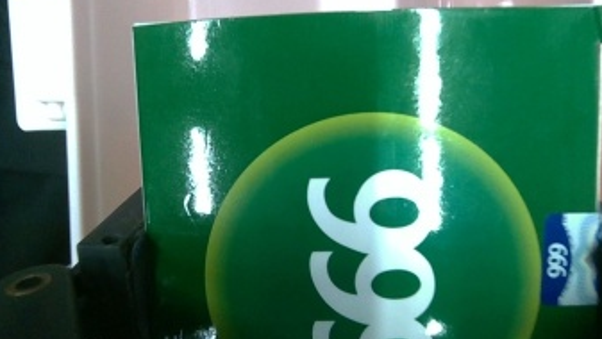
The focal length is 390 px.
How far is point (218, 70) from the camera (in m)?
0.07
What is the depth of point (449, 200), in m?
0.07
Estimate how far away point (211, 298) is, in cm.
7.1
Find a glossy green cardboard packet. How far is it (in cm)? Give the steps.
Position in the image: (368, 170)
Edges: (145, 190), (595, 190)
Apparent size = 595 - 145 = 450 px
Physical size ~ 7.9 cm
Distance = focal length * physical size / apparent size = 390 * 7.9 / 450 = 6.8 cm
